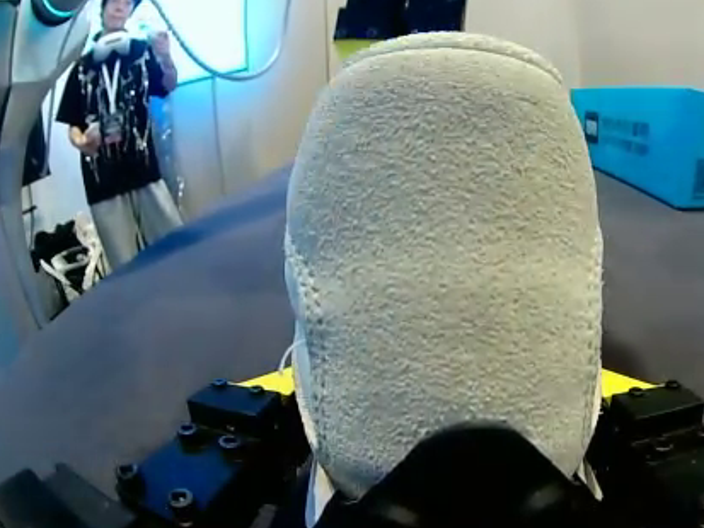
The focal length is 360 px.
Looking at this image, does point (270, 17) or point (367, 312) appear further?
point (270, 17)

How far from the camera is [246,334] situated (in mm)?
211

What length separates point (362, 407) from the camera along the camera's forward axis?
2.57 inches

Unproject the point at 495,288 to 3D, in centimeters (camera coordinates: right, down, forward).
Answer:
(2.4, 0.4, 5.7)

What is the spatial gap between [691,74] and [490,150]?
2.067 metres

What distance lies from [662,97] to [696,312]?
11.73 inches

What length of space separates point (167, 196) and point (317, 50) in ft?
3.478

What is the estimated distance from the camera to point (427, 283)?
5.9 centimetres

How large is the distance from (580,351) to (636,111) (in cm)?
46.1

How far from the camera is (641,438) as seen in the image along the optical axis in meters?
0.052

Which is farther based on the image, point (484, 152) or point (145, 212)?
point (145, 212)

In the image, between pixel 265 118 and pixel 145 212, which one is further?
pixel 265 118

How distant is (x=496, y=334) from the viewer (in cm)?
5.7

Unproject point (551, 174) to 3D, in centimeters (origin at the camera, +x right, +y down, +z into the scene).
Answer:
(3.5, -1.6, 5.5)

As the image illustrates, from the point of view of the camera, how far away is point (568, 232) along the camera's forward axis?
0.185ft

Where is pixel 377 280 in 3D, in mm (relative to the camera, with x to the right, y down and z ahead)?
(4, 3, 63)

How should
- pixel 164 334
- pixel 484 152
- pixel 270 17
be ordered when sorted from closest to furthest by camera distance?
pixel 484 152 < pixel 164 334 < pixel 270 17

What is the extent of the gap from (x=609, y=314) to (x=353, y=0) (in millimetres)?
200

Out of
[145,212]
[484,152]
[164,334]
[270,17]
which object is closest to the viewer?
[484,152]

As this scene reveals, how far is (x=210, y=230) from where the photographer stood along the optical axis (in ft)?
1.417

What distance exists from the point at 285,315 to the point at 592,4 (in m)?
1.959

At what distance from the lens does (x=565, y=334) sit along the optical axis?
0.186 ft

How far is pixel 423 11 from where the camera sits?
0.099m
